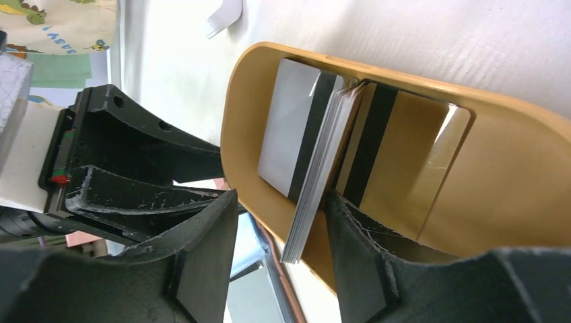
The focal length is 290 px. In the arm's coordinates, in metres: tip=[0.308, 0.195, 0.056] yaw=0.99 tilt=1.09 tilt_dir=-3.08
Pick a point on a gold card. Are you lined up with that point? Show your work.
Gold card: pixel (404, 155)
Spot straight below the gripper: (337, 185)
Error right in the picture ~ 0.043 m
Error up in the picture ~ 0.021 m
Picture right, in the arm's axes = (cos(yaw), sin(yaw)) = (cos(0.99), sin(0.99)) = (0.549, 0.836)
Picture up, in the arm's axes = (-sin(yaw), cos(yaw)) = (-0.836, 0.549)
Move = error right * picture right + error up * picture up = 0.043 * (0.549, 0.836) + 0.021 * (-0.836, 0.549) = (0.006, 0.047) m
New position = tip + move = (0.308, 0.195) + (0.006, 0.047) = (0.314, 0.242) m
Distance to move = sqrt(0.006**2 + 0.047**2) = 0.047 m
Lined up (within 0.02 m)? 0.047 >= 0.02, so no
